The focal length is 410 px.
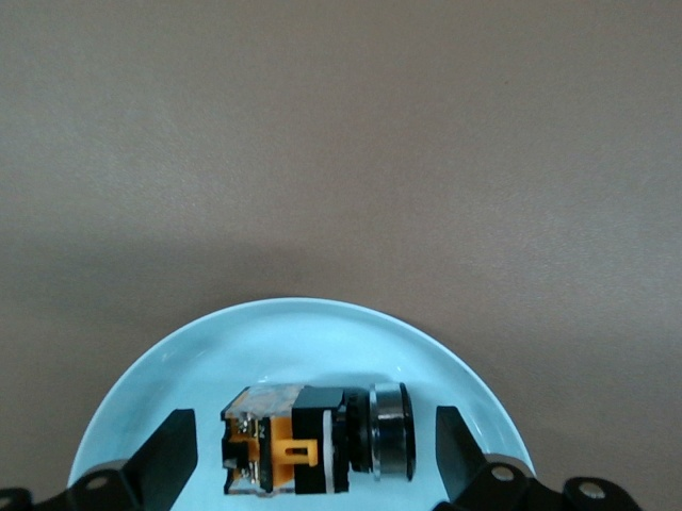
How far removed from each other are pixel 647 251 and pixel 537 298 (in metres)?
0.05

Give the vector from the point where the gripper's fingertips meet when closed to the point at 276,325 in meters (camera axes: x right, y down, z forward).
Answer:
(-0.018, -0.035, 0.008)

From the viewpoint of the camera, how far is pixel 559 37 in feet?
0.57

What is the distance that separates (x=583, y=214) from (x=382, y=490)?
144 mm

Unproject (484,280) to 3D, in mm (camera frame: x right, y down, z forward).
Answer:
(59, 9, 174)

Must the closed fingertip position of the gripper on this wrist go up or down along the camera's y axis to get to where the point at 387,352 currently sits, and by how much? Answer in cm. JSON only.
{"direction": "up", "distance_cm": 2.4}

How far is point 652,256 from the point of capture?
0.559 feet

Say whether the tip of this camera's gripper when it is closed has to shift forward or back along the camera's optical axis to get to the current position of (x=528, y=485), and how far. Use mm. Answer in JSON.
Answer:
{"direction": "back", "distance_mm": 64}

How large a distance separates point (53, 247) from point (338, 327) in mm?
134

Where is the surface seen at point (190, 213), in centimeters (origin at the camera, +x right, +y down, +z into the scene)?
(-6.8, -2.1, 18.2)

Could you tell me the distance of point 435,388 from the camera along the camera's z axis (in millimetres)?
170

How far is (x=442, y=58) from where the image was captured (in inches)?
6.91

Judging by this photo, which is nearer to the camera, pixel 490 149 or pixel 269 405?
pixel 269 405

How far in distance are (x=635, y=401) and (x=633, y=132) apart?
113 mm

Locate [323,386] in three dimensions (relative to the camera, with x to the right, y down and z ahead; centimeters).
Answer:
(-0.9, 5.4, 17.5)

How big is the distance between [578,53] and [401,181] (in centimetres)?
9.2

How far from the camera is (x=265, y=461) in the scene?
0.458 feet

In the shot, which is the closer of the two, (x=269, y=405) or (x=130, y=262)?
(x=269, y=405)

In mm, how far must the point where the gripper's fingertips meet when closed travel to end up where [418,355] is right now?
47

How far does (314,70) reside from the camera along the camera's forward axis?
179 millimetres

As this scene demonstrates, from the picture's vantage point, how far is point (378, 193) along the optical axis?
17.7 cm

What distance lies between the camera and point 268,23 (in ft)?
0.59

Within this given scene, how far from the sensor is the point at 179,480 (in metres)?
0.14

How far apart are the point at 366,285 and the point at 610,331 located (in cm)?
10.4
